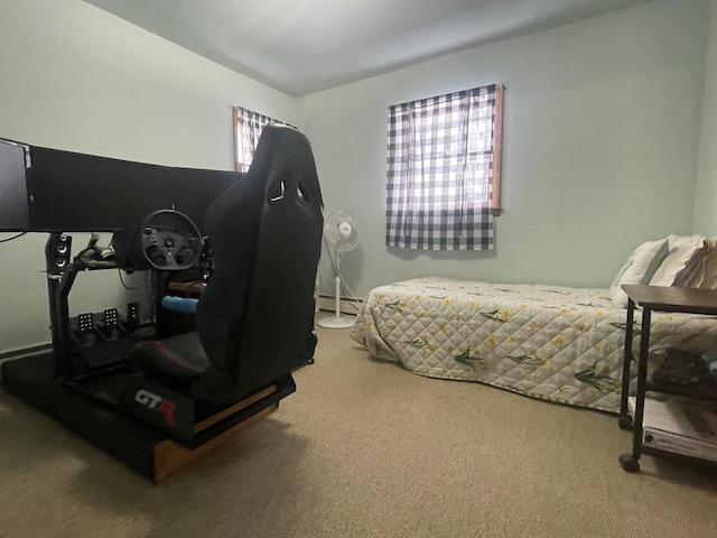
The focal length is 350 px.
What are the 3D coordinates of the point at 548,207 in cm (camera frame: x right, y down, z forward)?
(151, -49, 280)

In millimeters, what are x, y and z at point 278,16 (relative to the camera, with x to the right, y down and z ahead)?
(-574, -1810, 2523)

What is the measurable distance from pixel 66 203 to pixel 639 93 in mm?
3731

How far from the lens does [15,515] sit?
1.14 meters

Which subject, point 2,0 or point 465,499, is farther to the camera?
point 2,0

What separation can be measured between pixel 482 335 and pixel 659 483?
982 mm

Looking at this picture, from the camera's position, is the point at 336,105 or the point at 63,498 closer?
the point at 63,498

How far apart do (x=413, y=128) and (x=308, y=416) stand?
8.75ft

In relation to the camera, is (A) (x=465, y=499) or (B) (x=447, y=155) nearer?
(A) (x=465, y=499)

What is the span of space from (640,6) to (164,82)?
3.57 m

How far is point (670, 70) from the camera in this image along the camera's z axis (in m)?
2.36

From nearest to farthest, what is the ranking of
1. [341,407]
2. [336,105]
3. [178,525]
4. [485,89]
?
[178,525]
[341,407]
[485,89]
[336,105]

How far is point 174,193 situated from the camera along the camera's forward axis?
2.52 m

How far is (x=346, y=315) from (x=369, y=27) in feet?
8.64

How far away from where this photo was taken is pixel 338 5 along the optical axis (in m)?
2.38

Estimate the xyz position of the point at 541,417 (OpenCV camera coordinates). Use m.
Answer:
(0.93, 0.75, 1.78)

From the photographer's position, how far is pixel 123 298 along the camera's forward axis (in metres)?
2.79

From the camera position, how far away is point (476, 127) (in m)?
2.99

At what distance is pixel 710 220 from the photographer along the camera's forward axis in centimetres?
207

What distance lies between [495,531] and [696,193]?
256 cm

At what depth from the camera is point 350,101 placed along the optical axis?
373cm

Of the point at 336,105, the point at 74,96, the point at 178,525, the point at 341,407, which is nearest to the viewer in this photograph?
the point at 178,525

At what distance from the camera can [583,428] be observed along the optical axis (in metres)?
1.67
